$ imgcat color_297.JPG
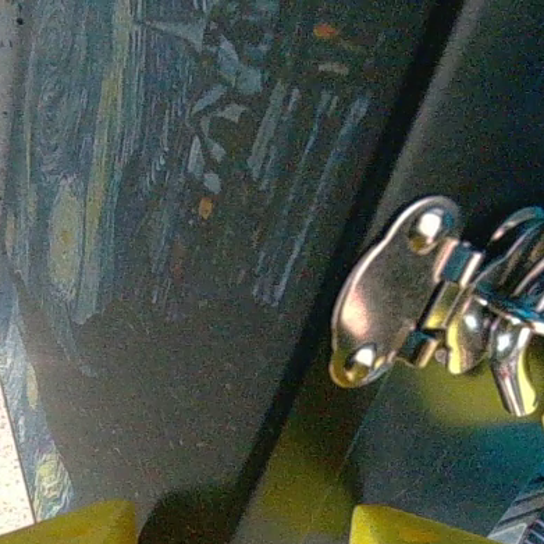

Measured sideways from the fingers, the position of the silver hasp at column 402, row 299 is 20 mm to the right.
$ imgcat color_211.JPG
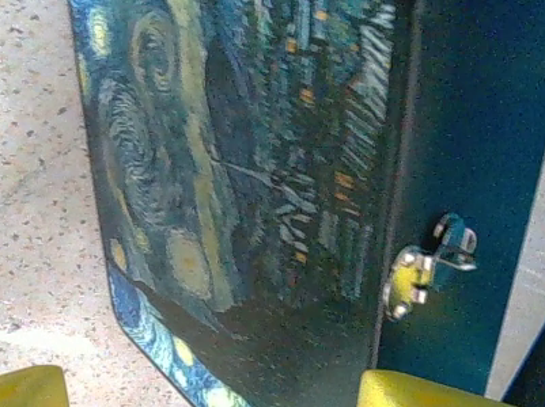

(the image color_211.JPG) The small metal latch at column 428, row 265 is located 76 mm from the end effector's fingertips.
